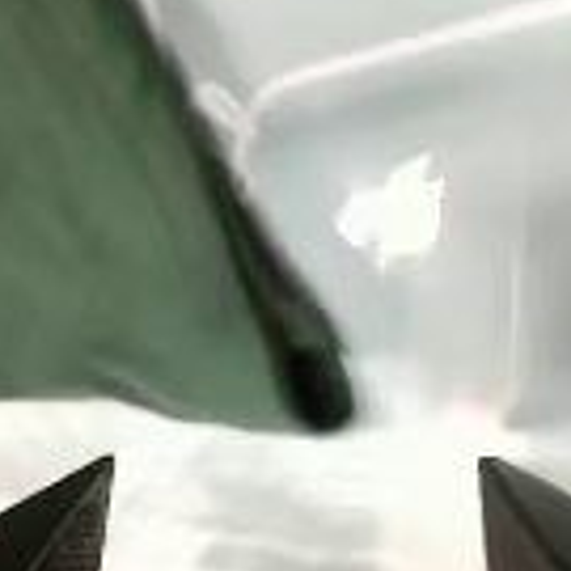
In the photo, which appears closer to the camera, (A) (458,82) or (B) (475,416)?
(A) (458,82)

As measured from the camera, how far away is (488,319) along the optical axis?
168 millimetres

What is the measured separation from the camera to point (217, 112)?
163 mm

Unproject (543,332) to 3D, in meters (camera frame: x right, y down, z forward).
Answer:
(0.044, 0.008, 0.164)

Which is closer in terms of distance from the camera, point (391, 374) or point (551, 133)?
point (551, 133)

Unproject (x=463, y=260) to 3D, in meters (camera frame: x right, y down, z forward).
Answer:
(0.030, -0.004, 0.161)

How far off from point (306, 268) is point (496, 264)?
0.125 ft

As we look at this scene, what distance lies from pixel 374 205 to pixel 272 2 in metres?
0.038

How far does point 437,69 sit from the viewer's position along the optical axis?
0.136 meters

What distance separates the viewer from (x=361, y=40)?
0.456 feet

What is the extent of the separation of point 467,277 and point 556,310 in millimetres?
16

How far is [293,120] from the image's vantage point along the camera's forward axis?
0.156m

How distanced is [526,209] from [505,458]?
66 mm

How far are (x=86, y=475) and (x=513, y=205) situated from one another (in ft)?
0.302

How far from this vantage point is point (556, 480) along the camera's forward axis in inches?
7.58

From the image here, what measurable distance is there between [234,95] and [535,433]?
86mm

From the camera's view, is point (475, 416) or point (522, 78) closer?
point (522, 78)

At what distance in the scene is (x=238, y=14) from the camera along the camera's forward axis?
146mm

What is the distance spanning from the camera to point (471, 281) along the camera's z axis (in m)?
0.164

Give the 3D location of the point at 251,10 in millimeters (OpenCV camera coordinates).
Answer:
(-5, -41, 144)

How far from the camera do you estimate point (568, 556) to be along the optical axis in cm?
15.0
